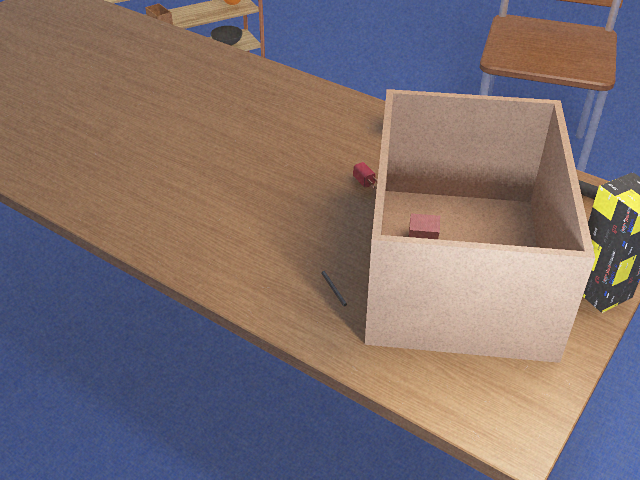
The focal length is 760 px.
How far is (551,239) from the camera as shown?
1.25m

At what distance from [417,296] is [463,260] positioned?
0.317 ft

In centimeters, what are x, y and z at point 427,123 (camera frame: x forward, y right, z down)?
(136.8, 19.2, -20.8)

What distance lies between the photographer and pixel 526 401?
1117 millimetres

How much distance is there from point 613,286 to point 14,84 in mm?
1374

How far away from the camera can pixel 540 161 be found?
139.2cm

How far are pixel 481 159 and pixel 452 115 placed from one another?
0.11 meters

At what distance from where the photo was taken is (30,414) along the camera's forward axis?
2060 mm

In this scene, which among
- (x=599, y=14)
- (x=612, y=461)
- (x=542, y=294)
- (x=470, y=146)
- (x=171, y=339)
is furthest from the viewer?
(x=599, y=14)

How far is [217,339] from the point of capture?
226.0 cm

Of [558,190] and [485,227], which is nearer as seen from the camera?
[558,190]

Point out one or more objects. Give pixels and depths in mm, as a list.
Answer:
- block (424, 226): 1342 mm

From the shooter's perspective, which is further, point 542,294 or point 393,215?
point 393,215

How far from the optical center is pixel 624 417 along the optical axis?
2.06 metres

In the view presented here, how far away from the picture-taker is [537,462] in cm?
104.2

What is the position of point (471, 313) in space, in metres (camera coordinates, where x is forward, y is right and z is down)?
(1.122, 0.222, 0.108)

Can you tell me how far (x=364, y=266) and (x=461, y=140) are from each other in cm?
29.4

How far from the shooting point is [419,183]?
1.46 m
